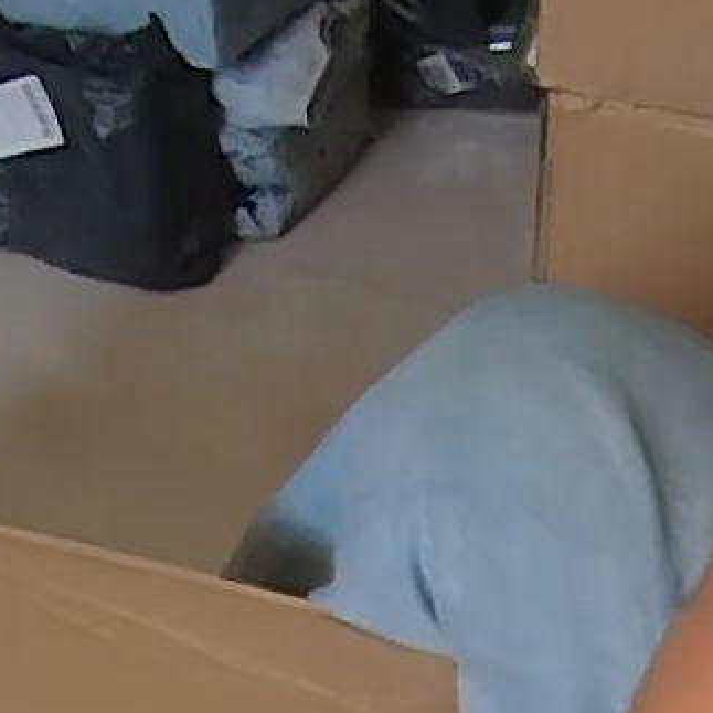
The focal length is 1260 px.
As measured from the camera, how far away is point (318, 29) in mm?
1333

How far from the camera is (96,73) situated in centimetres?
121.8

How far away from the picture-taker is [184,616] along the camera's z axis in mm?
548

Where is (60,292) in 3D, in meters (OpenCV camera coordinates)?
(-0.337, -0.072, 1.414)

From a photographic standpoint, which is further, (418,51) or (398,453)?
(418,51)

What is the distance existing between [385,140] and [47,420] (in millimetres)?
556

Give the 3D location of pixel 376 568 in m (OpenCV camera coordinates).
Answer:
(0.008, 0.085, 0.522)

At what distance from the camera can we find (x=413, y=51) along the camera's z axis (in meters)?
1.534

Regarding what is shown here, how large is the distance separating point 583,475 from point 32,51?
999 mm

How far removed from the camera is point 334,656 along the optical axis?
20.91 inches

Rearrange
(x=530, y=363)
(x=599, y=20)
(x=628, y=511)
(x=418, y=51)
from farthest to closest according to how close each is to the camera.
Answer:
1. (x=418, y=51)
2. (x=599, y=20)
3. (x=530, y=363)
4. (x=628, y=511)

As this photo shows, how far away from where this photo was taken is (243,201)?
1396 millimetres

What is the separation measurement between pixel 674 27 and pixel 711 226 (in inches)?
6.05

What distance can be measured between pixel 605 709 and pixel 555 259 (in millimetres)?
584

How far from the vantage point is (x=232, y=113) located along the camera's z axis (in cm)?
130.5

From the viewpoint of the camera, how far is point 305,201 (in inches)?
55.91

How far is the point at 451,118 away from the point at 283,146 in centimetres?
36.3

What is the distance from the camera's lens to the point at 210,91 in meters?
1.282

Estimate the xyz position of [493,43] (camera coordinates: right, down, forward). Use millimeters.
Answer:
(170, -388, 1548)

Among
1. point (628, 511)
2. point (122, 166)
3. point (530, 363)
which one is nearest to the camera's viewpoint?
point (628, 511)

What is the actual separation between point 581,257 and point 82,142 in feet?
1.814

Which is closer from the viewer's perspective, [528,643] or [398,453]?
[528,643]

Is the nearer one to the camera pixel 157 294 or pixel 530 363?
pixel 530 363
